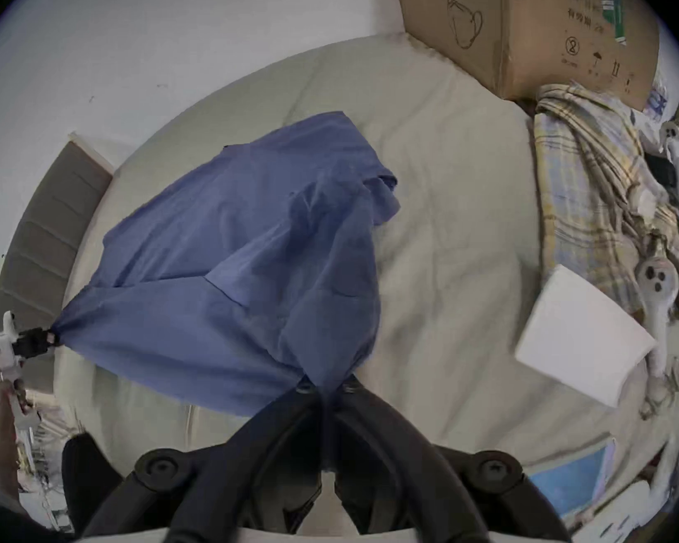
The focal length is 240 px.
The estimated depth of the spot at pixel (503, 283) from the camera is 0.17 m.
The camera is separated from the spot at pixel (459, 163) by 0.23 m.
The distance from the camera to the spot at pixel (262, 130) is 0.36 m.
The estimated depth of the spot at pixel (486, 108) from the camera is 0.26 m.
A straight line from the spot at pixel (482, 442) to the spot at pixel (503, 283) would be 0.13 m long.
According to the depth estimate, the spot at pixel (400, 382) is 0.17 m from the camera.
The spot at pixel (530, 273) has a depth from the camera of 0.17 m.
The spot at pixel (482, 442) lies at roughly 0.13 m from the camera.
